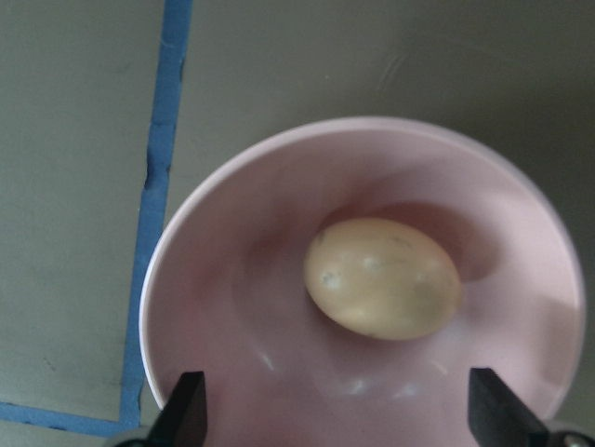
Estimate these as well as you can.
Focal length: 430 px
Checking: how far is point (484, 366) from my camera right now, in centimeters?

about 15.6 cm

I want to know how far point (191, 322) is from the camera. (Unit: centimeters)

about 14.9 cm

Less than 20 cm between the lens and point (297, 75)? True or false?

true

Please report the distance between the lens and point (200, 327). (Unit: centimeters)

about 15.4 cm

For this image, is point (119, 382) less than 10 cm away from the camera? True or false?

false

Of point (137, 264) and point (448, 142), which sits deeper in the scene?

point (137, 264)

